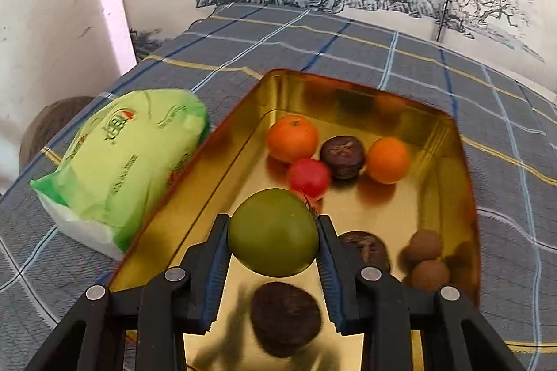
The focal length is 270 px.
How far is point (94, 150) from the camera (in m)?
0.142
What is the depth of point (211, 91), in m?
0.306
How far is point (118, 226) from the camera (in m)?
0.127
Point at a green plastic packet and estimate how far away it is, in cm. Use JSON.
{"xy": [124, 158], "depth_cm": 14.7}
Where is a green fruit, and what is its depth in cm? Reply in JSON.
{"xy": [274, 238], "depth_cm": 9.4}
